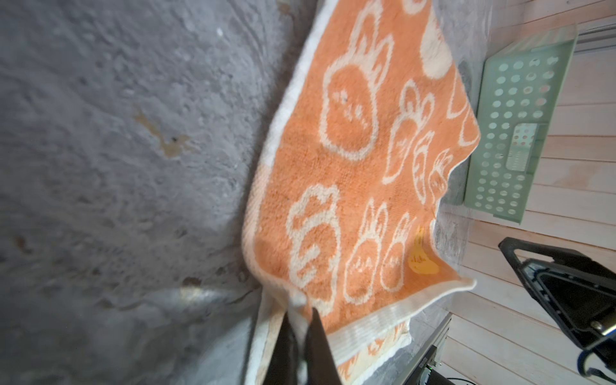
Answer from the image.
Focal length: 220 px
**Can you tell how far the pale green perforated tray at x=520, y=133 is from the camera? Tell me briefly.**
About 12.2 inches.

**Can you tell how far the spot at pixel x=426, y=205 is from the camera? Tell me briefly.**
About 8.4 inches.

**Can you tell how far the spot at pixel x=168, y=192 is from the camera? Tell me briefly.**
About 2.6 inches.

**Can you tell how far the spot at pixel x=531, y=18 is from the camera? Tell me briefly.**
About 20.2 inches.

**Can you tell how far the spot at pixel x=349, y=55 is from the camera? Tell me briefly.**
About 3.8 inches.

